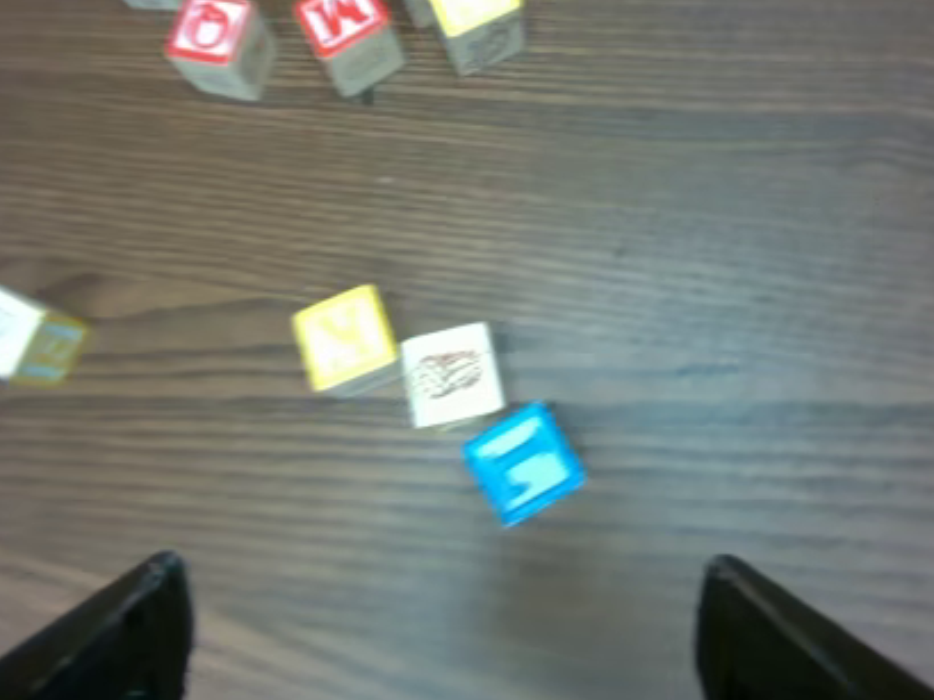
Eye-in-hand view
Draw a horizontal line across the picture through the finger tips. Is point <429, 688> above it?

No.

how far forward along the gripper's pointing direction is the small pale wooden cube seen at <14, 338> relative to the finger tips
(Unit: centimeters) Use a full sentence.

The forward distance from the fingertips along the gripper's pointing direction to the small pale wooden cube seen at <14, 338> is 18.0 centimeters.

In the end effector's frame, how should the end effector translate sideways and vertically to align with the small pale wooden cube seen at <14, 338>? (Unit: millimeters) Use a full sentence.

In gripper coordinates, pointing the fingers straight at the small pale wooden cube seen at <14, 338> calls for a shift of 164 millimeters to the left and 51 millimeters down.

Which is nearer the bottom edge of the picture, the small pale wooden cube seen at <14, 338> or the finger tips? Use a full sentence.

The finger tips are closer to the bottom edge than the small pale wooden cube seen at <14, 338>.

